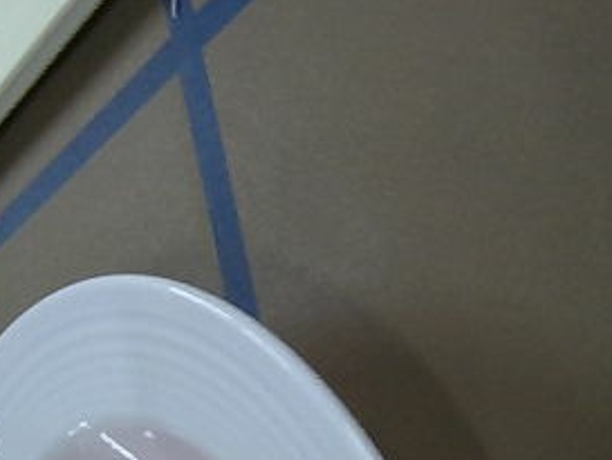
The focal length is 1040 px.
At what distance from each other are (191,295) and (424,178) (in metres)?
0.05

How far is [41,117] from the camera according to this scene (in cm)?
32.3

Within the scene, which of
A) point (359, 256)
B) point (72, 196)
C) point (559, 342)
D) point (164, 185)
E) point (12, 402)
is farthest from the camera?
point (72, 196)

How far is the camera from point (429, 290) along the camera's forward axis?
198 mm

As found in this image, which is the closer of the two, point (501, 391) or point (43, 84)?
point (501, 391)

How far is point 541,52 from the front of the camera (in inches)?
7.29

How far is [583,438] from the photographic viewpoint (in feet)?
0.56

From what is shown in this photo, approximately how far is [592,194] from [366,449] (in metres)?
0.06

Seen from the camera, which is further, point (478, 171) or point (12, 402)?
point (12, 402)

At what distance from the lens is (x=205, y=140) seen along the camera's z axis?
10.12 inches

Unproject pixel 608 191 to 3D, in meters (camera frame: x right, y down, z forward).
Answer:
(0.050, -0.006, 0.172)

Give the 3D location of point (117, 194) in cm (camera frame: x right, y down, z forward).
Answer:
(-5.2, -1.0, 28.6)

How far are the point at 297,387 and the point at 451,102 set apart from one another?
65 millimetres

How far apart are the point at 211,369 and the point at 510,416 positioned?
0.05 meters

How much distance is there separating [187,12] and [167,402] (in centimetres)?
11.0

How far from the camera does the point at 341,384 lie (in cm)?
21.3

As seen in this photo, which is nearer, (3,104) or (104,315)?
(104,315)

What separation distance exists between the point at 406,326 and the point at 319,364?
0.03 meters

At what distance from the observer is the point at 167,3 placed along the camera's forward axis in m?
0.28

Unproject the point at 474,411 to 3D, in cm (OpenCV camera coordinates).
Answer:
(3.1, 3.3, 18.7)

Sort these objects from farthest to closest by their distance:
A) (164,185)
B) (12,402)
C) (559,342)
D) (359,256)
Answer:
(164,185) > (12,402) > (359,256) > (559,342)

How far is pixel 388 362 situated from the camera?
0.20 meters

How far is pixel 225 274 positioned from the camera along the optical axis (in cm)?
24.6
